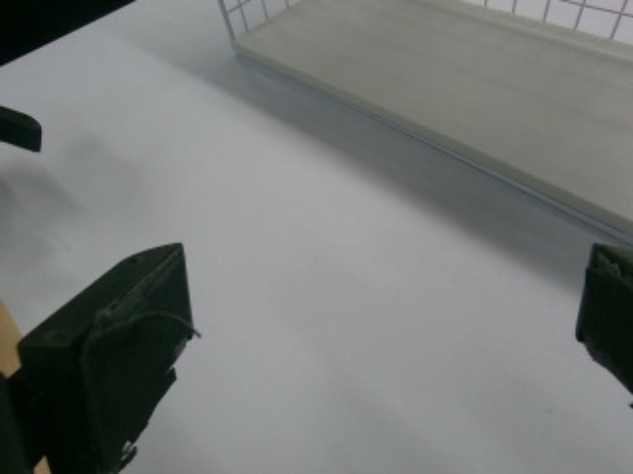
From where the picture was taken, the white board @ (382, 326) is about 21.1 cm away.
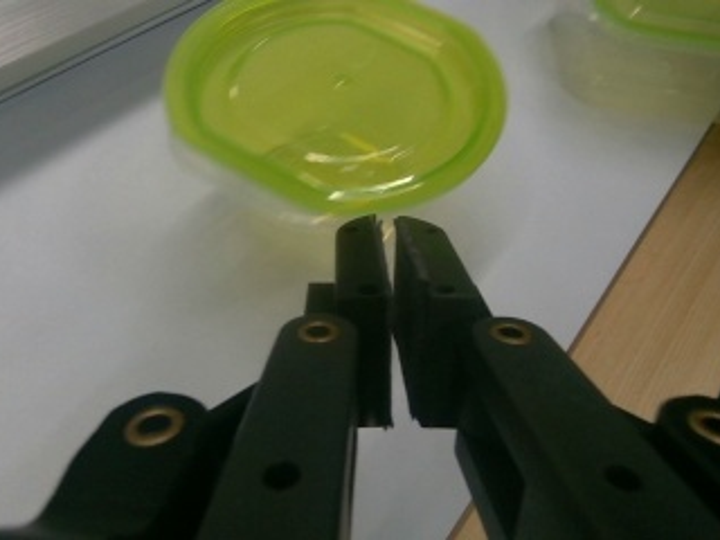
From where the picture was taken, point (493, 478) is about 7.1 cm away.
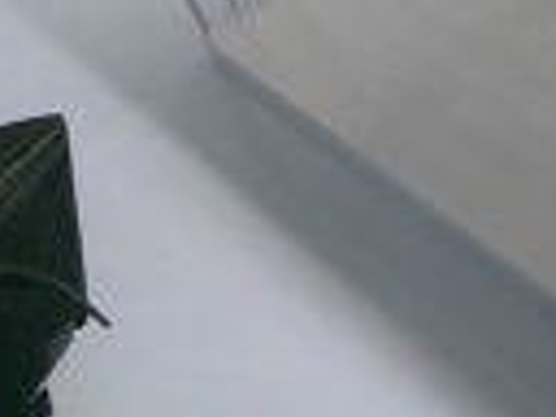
From where the picture was taken, point (545, 345) is about 30.6 cm away.
